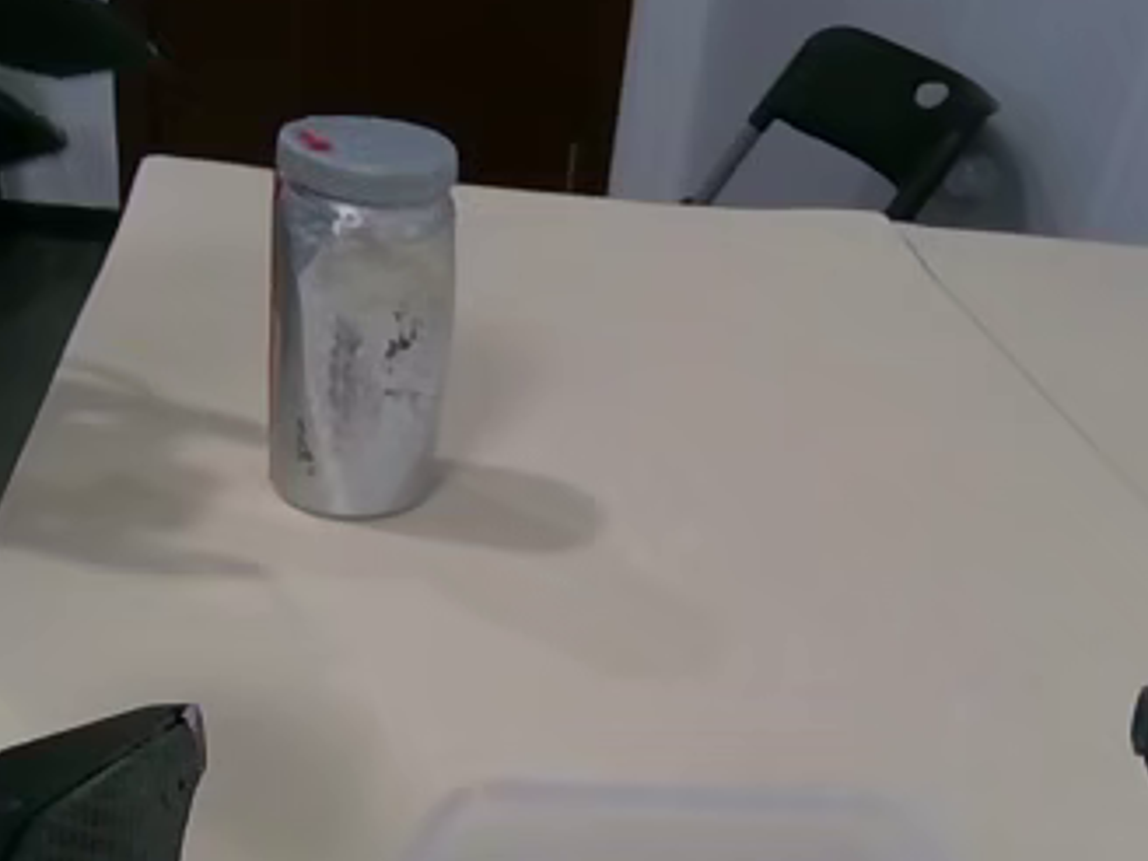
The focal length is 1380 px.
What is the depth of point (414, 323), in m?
0.38
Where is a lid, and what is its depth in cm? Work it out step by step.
Position in the image: (365, 162)
Endpoints: (277, 150), (455, 170)
Apparent size = sqrt((455 - 277)**2 + (170 - 150)**2) = 179 px
True size ~ 4.7 cm
Depth = focal length * true size / apparent size = 1380 * 4.7 / 179 = 36.2 cm
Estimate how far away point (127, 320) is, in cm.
50.5
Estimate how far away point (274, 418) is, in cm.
40.5
